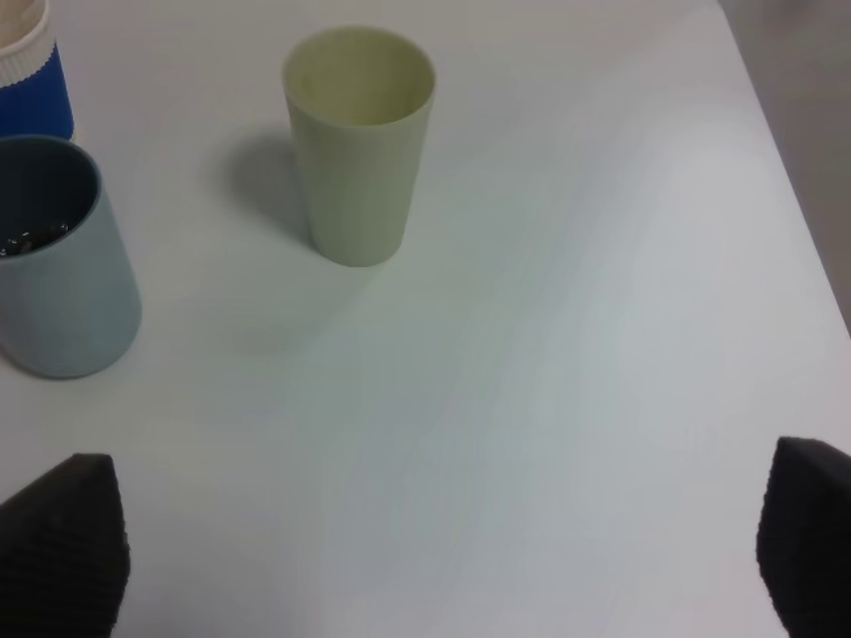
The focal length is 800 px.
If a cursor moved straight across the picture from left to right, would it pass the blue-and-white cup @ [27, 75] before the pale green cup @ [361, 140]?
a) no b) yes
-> b)
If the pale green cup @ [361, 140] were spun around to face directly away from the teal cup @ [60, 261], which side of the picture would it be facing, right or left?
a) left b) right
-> b)
